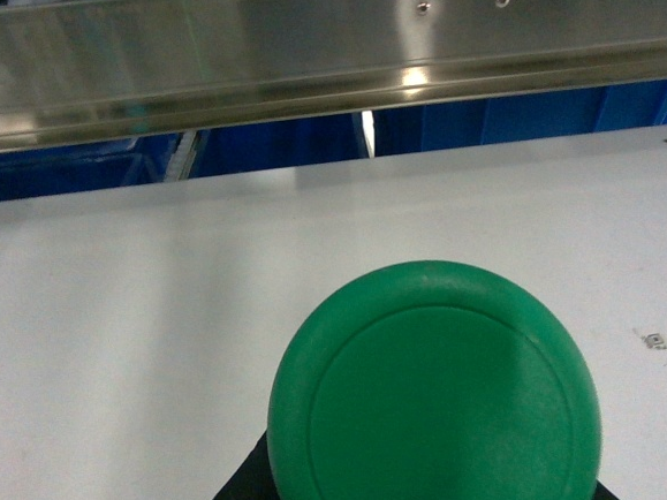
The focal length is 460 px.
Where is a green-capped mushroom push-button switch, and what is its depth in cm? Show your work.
Location: (434, 400)
Edge pixels: (270, 396), (597, 396)
Apparent size = 597 - 270 = 327 px
True size ≈ 4.6 cm
Depth = focal length × true size / apparent size = 460 × 4.6 / 327 = 6.5 cm
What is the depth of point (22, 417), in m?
0.319
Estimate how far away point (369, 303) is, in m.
0.063
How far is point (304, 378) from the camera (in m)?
0.063
